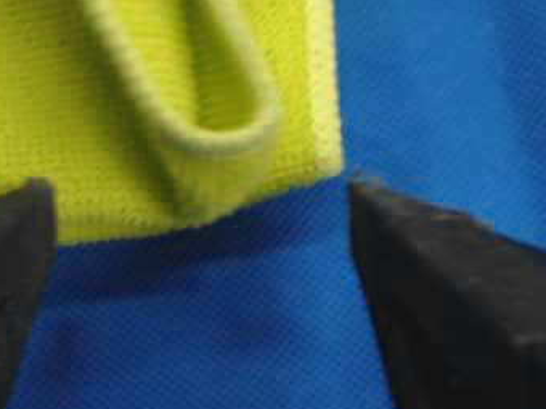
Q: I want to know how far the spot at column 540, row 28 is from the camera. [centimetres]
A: 19.9 centimeters
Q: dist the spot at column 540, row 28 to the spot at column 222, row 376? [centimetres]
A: 8.9 centimeters
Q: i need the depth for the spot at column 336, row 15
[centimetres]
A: 19.8 centimeters
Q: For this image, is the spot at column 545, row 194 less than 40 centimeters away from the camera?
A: Yes
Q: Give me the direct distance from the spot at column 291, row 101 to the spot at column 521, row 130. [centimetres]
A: 5.5 centimeters
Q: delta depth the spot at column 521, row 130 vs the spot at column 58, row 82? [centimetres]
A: 4.3 centimeters
